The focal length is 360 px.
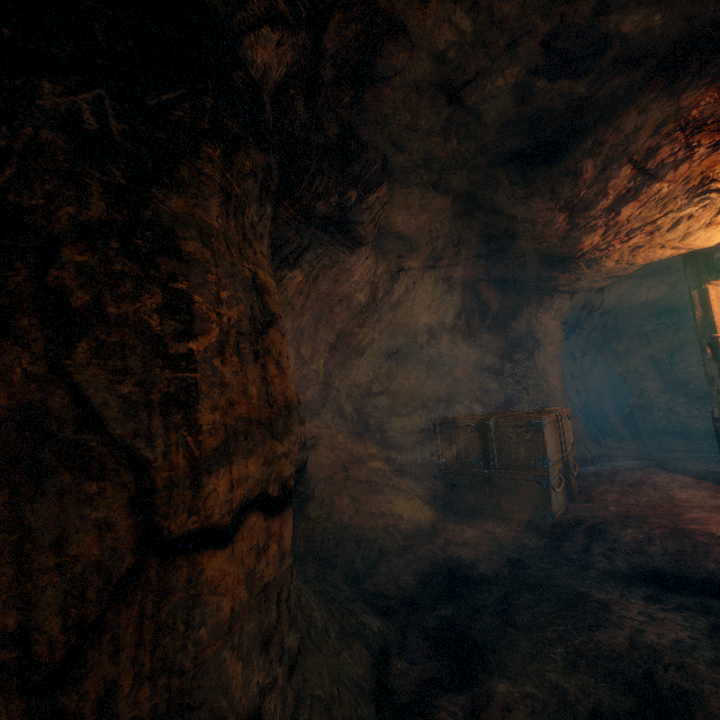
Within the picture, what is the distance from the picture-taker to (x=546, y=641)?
308 centimetres

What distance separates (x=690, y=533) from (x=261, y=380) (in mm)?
5988

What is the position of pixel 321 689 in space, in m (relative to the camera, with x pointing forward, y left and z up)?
(2.30, 0.25, -2.11)

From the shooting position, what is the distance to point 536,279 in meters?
8.98

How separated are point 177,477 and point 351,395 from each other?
25.3 feet

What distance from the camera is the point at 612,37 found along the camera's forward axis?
3158 millimetres

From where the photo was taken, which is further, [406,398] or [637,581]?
[406,398]

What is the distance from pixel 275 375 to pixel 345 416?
6599mm

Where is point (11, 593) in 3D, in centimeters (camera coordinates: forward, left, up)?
(128, 123, -83)

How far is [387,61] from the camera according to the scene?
3148 mm

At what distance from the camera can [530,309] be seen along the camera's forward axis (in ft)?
35.2

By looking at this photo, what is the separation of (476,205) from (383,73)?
2.71 m

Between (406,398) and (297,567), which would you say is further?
(406,398)

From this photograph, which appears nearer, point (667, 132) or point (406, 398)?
point (667, 132)

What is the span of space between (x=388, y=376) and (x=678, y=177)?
253 inches

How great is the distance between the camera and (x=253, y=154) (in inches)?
93.3

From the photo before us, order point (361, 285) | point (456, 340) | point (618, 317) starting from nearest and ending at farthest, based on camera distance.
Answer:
point (361, 285)
point (456, 340)
point (618, 317)

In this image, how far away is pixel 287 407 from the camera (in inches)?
90.4

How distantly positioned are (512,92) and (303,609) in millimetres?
5148

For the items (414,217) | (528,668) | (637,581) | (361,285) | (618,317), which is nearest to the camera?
(528,668)

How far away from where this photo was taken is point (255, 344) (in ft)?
7.01

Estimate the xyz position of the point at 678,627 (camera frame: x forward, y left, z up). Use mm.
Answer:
(3059, -2710, -2270)

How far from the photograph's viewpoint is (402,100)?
3570 millimetres
